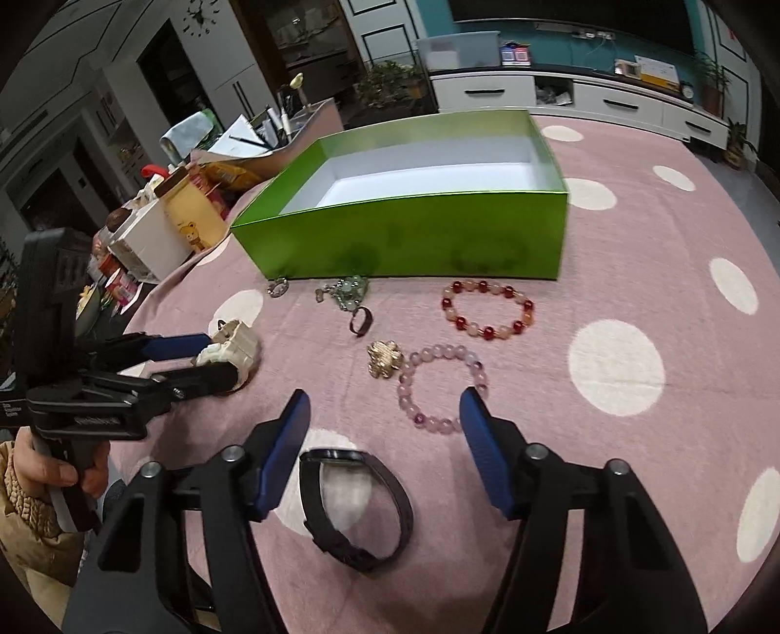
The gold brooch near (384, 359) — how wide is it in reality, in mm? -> About 23 mm.
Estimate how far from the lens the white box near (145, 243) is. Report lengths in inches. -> About 14.0 in.
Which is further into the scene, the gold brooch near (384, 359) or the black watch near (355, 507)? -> The gold brooch.
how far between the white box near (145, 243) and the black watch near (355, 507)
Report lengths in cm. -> About 48.1 cm.
